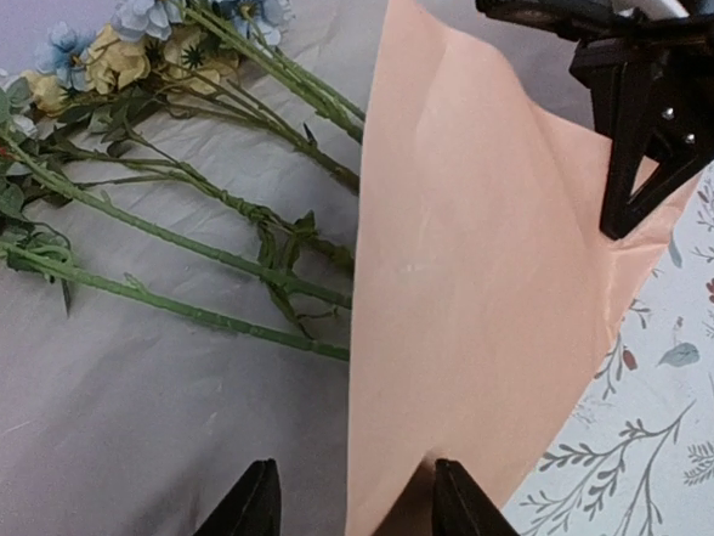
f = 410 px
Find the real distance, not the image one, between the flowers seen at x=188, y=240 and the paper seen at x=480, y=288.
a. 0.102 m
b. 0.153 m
b.
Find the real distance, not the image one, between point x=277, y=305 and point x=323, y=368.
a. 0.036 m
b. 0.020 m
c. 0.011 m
a.
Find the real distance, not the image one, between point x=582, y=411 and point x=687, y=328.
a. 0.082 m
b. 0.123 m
a.
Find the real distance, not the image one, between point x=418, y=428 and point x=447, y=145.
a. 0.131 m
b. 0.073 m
b.
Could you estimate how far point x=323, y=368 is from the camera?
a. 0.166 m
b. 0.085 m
a.
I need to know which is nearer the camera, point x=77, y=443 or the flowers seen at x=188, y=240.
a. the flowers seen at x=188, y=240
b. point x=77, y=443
b.
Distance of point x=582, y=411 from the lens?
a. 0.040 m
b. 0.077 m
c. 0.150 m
c.
